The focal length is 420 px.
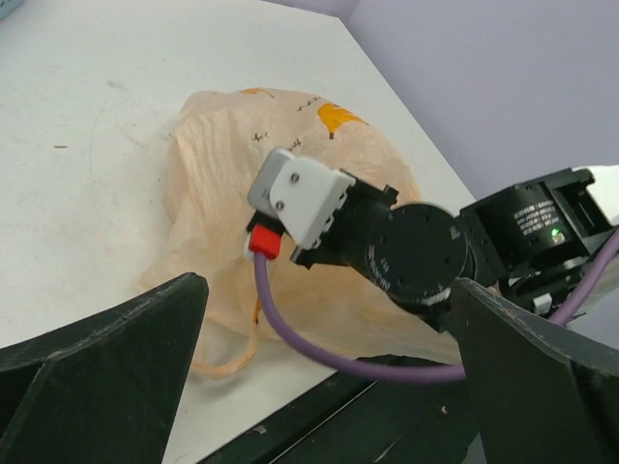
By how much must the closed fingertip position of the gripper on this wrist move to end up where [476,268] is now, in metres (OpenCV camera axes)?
(0.091, 0.002, 0.087)

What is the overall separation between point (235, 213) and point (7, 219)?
20.2 centimetres

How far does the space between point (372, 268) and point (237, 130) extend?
0.245m

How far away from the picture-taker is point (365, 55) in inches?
38.52

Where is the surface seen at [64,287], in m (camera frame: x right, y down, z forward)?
(-0.215, 0.049, 0.383)

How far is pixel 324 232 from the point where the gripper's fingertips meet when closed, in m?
0.131

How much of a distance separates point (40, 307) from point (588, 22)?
2.982 ft

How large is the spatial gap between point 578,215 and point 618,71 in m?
0.625

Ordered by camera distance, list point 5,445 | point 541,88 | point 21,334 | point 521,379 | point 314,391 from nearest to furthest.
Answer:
point 5,445 < point 521,379 < point 21,334 < point 314,391 < point 541,88

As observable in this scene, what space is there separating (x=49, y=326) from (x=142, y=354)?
0.311 meters

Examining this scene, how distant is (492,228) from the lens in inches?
10.43

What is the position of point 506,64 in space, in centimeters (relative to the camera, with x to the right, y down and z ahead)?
(39.9, -33.9, 81.7)

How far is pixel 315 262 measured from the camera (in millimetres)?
314

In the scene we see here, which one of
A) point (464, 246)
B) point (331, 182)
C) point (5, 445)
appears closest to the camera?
point (5, 445)

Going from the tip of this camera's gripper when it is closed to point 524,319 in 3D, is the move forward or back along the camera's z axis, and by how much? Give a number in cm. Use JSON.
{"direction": "back", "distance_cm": 5.1}

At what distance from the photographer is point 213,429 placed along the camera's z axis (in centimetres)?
37.5

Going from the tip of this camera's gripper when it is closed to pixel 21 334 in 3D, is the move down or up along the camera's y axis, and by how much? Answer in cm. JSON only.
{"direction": "down", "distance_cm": 6.4}

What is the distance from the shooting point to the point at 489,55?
0.837 metres

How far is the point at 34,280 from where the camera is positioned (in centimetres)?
37.4

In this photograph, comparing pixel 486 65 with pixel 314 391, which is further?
pixel 486 65

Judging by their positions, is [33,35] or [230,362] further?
[33,35]

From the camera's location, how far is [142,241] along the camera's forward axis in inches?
17.50

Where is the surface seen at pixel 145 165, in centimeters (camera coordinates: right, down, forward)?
(-18.8, -7.6, 49.9)

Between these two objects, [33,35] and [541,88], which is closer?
[33,35]

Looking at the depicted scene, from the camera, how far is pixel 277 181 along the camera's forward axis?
0.258 meters

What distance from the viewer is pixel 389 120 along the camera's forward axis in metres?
0.859

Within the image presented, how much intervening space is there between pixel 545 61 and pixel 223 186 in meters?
0.704
